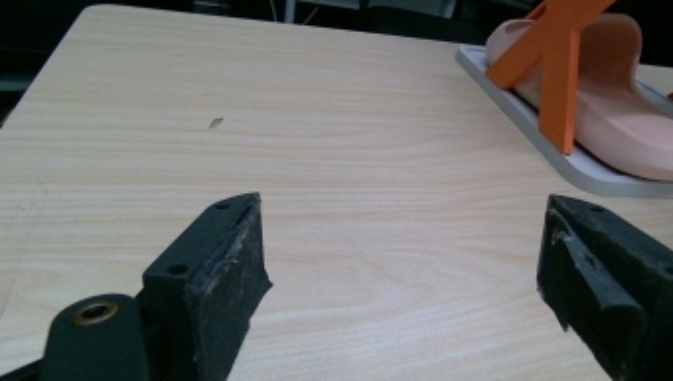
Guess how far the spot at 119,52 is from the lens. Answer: ~35.4 centimetres
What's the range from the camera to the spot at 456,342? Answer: ~17.8 centimetres
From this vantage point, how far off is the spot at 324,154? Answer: ~27.9 centimetres
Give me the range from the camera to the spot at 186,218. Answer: ~21.5 centimetres
